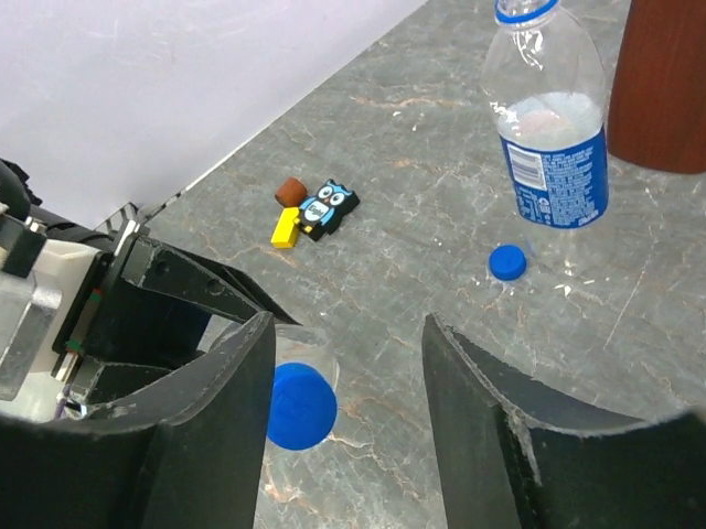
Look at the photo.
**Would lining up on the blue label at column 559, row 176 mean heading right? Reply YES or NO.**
YES

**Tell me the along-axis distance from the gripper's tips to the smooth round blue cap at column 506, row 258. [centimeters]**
Still 17.7 centimeters.

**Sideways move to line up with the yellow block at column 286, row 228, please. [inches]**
It comes to 3.0 inches left.

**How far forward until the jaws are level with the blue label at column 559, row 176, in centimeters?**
Looks like 14.5 centimeters.

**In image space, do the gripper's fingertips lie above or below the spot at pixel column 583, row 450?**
The gripper's fingertips appear above the spot at pixel column 583, row 450 in the shot.

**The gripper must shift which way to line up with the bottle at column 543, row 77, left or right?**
From what I can see, right.

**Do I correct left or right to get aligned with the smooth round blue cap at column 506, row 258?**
Confirmed: right.

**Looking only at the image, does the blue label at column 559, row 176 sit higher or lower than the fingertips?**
The blue label at column 559, row 176 is higher in the image.

